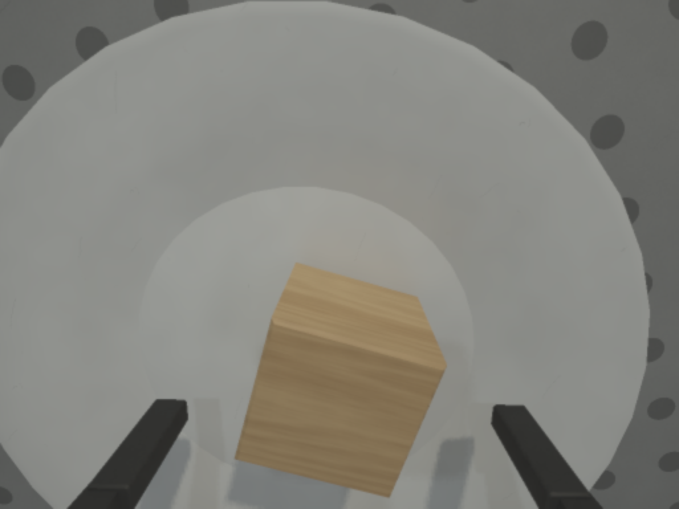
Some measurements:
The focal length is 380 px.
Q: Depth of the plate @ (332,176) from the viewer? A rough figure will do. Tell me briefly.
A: From the viewpoint of this photo, the plate @ (332,176) is 0.11 meters away.
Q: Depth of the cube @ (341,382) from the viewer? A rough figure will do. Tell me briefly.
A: From the viewpoint of this photo, the cube @ (341,382) is 0.09 meters away.
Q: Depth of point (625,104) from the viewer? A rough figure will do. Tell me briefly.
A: From the viewpoint of this photo, point (625,104) is 0.11 meters away.
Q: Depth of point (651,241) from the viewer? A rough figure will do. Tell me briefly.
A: From the viewpoint of this photo, point (651,241) is 0.12 meters away.
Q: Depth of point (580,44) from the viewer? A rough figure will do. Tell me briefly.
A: From the viewpoint of this photo, point (580,44) is 0.10 meters away.
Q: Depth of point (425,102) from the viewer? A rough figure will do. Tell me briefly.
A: From the viewpoint of this photo, point (425,102) is 0.09 meters away.
